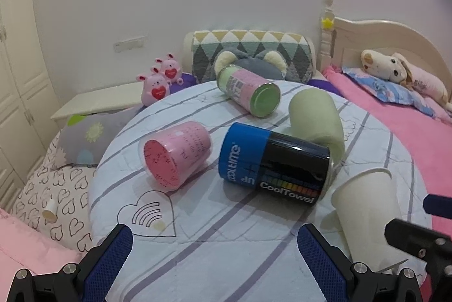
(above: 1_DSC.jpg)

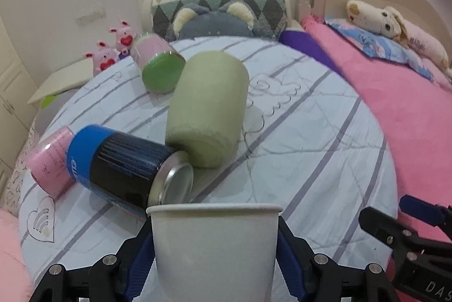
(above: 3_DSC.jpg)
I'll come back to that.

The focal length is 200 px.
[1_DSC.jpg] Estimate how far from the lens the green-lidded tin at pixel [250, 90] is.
approximately 299 mm
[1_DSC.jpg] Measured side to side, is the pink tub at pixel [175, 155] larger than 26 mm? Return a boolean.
true
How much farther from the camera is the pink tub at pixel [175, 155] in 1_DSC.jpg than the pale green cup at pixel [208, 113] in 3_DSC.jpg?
34 mm
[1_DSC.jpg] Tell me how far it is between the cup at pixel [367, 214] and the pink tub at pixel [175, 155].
approximately 181 mm
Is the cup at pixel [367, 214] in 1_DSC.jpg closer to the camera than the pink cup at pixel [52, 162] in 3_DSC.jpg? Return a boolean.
true
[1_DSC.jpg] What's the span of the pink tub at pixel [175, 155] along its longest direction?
approximately 81 mm
